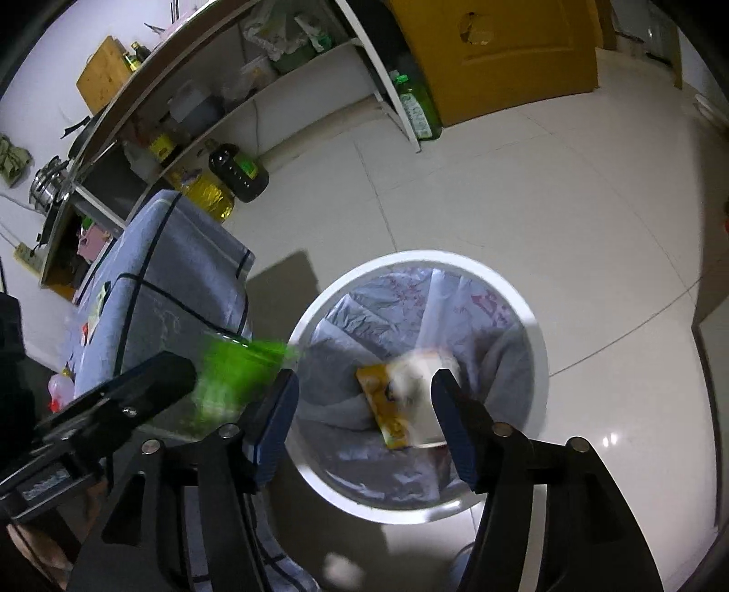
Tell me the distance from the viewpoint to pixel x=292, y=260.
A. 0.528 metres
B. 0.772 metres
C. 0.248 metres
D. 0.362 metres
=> B
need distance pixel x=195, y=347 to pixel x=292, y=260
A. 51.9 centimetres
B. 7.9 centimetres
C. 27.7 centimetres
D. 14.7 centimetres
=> A
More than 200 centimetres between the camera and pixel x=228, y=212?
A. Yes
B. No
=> B
